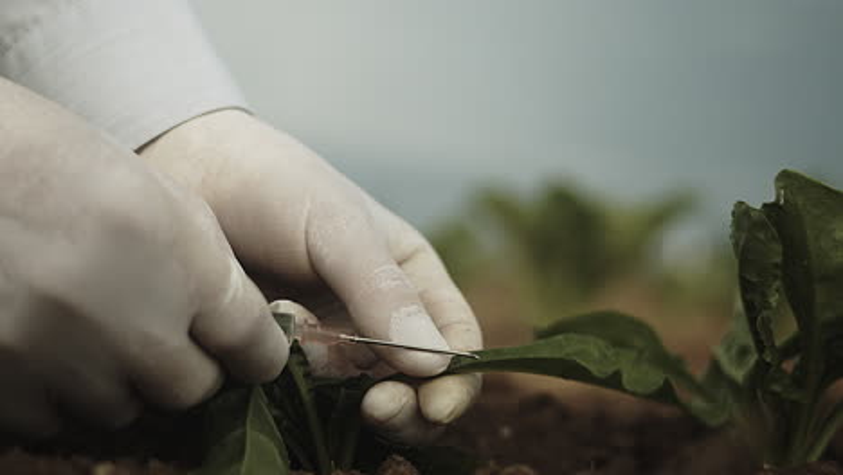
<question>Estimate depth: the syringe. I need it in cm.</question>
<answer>46.8 cm</answer>
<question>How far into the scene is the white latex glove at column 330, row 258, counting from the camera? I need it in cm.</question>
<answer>50.2 cm</answer>
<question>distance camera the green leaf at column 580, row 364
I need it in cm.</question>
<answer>46.7 cm</answer>
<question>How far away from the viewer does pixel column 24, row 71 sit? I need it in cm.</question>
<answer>56.2 cm</answer>
